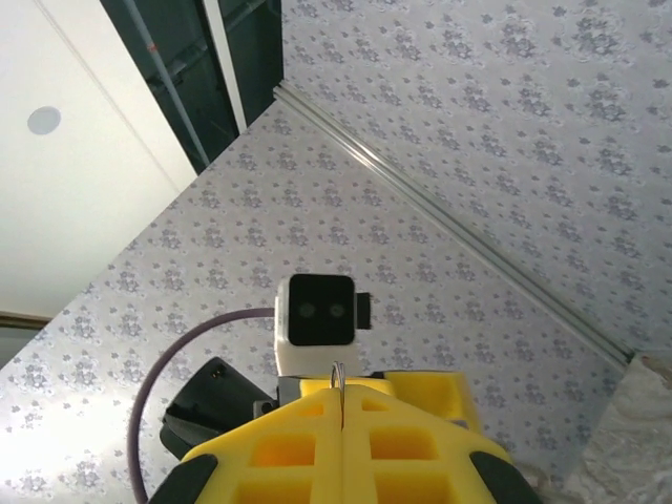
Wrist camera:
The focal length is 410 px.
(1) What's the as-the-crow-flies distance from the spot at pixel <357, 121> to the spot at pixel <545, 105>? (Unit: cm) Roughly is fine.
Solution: 41 cm
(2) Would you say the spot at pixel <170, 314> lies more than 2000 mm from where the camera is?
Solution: no
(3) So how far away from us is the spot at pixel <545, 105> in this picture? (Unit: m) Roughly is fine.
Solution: 0.54 m
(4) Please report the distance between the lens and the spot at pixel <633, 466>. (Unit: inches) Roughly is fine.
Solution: 25 in
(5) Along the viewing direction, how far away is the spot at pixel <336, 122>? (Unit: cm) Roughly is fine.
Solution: 92 cm
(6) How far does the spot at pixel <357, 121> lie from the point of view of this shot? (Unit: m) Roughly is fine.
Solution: 0.86 m
